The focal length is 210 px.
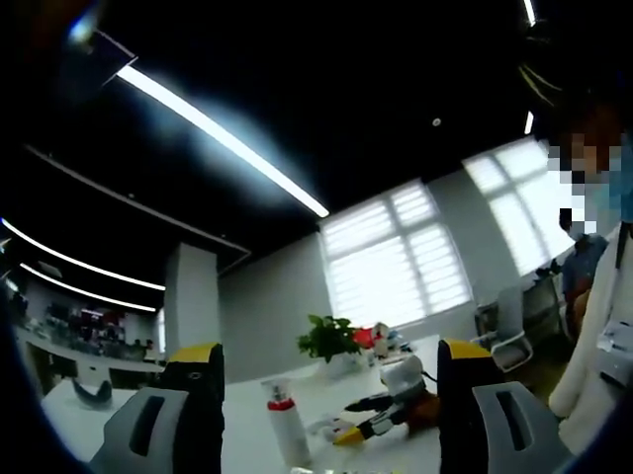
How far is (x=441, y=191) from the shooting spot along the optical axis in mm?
2374

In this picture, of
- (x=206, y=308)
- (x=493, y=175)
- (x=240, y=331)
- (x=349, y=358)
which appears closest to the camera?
(x=349, y=358)

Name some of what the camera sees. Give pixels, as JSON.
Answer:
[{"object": "upright bottle", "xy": [284, 429]}, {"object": "white coat", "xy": [586, 359]}]

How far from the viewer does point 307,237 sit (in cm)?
322.4

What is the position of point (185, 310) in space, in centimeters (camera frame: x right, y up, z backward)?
(-210.7, -91.6, -251.3)

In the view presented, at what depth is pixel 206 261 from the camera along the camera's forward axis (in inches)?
125.93

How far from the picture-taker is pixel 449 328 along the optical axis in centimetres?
189.3

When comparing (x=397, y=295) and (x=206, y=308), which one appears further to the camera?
(x=206, y=308)

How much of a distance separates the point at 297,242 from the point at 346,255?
87.3cm

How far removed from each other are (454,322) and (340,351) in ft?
5.275

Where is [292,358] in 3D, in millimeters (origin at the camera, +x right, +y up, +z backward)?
(-491, -1563, -2666)

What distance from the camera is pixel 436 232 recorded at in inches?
91.15

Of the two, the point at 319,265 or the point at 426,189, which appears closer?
the point at 426,189

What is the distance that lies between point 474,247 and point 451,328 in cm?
95.6

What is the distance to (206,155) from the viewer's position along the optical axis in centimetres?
196.5

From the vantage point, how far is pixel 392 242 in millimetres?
2580

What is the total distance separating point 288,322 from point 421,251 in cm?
207.3

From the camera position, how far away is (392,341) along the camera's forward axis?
146.1 cm
